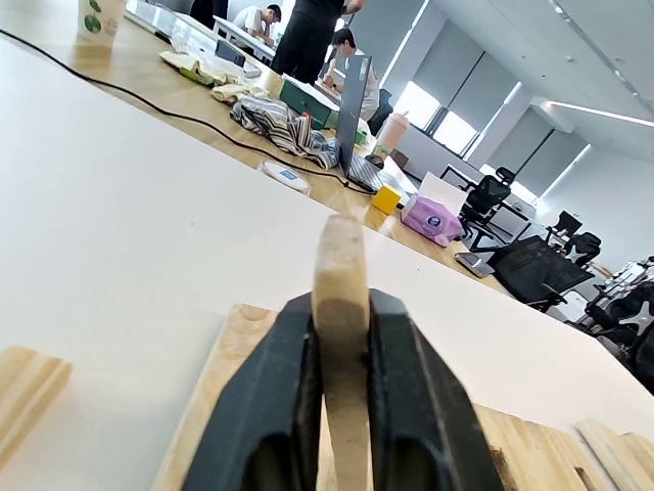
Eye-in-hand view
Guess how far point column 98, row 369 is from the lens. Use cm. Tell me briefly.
Point column 98, row 369 has a depth from the camera of 13.8 cm.
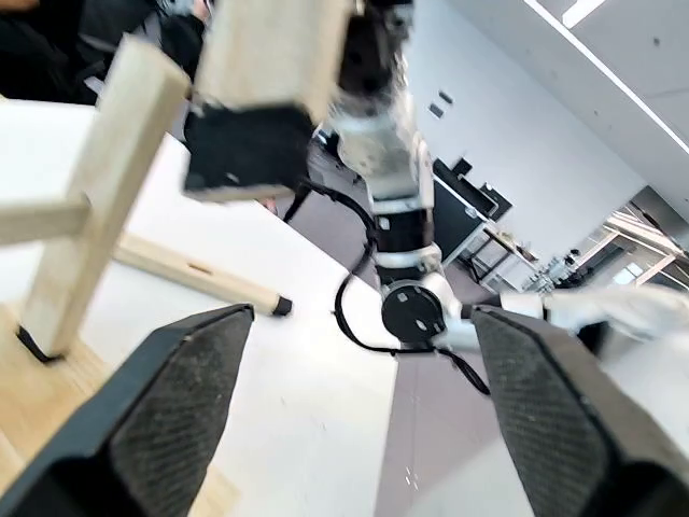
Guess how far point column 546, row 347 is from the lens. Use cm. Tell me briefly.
Point column 546, row 347 has a depth from the camera of 6.5 cm.
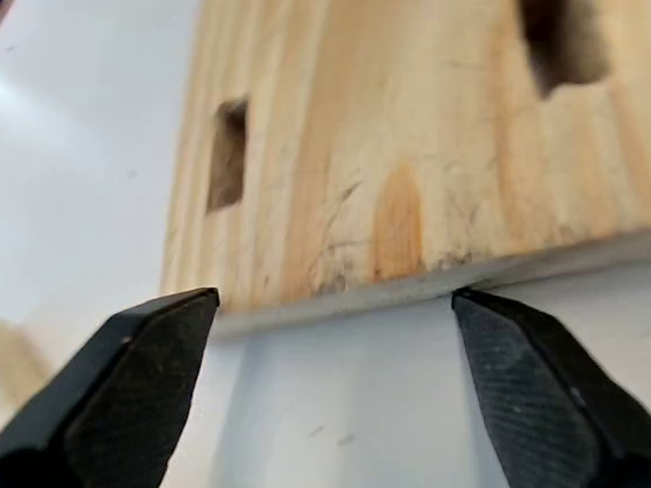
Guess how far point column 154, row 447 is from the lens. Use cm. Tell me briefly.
Point column 154, row 447 has a depth from the camera of 6.5 cm.
